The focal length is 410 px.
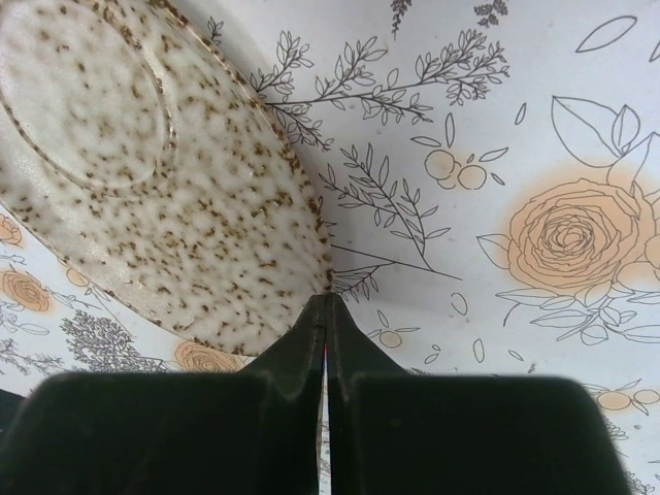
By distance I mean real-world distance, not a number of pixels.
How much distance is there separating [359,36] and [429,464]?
0.357 feet

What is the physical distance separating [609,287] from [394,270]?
0.070 meters

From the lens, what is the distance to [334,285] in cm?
15.9

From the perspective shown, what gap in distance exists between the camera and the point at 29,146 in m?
0.149

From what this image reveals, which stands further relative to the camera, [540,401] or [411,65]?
[411,65]

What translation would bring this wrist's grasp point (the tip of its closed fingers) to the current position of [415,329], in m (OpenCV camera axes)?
(0.035, 0.012, 0.012)

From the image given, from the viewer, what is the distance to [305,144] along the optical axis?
5.12 inches

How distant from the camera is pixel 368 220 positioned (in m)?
0.139

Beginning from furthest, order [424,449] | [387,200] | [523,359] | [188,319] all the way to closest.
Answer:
[188,319] → [523,359] → [387,200] → [424,449]

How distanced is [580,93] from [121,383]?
0.395 feet

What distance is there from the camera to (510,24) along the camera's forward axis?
0.100 m

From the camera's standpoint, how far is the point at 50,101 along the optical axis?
13.8 centimetres

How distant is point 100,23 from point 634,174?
161 millimetres

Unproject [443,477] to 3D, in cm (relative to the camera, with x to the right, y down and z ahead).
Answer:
(0.8, 1.7, 3.0)

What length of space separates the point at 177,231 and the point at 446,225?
99 mm

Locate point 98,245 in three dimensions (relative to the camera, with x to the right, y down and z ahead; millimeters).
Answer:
(-97, -3, 168)

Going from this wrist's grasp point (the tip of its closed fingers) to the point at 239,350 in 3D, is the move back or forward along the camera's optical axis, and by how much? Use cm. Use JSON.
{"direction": "forward", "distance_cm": 3.2}

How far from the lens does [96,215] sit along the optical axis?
0.159 m

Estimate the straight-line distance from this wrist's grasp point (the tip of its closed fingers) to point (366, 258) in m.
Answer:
0.022

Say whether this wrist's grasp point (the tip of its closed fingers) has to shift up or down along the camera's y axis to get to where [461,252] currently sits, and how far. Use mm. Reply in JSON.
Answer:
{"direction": "up", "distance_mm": 19}

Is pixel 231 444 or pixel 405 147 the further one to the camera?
pixel 405 147

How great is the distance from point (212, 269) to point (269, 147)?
5.7 cm

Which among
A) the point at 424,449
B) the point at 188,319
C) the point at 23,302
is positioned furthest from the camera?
the point at 23,302

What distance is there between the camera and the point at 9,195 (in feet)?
0.523

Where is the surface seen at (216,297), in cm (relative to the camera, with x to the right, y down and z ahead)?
(-4.7, 1.9, 16.8)

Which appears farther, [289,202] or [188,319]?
[188,319]

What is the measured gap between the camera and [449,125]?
11.6cm
